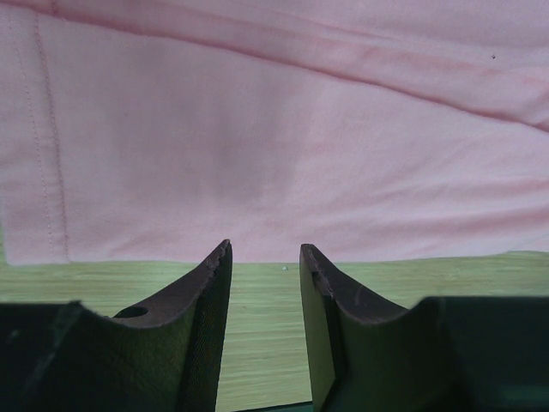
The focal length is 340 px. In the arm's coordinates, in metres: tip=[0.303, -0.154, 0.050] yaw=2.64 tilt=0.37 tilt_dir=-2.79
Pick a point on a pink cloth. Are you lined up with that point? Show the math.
Pink cloth: at (363, 129)
Spot straight below the gripper: (249, 200)
Gap right in the picture ≈ 0.060 m
Gap up in the picture ≈ 0.036 m
Picture right, in the arm's axes = (cos(yaw), sin(yaw)) = (cos(2.64), sin(2.64)) = (-0.877, 0.481)
Picture up, in the arm's axes = (-sin(yaw), cos(yaw)) = (-0.481, -0.877)
Move = gap right × picture right + gap up × picture up = 0.060 × (-0.877, 0.481) + 0.036 × (-0.481, -0.877) = (-0.070, -0.003) m
Goal = tip + move = (0.303, -0.154) + (-0.070, -0.003) = (0.233, -0.157) m
Length of the move = √((-0.070)² + (-0.003)²) = 0.070 m
Lined up (within 0.02 m)? 0.070 ≥ 0.02, so no
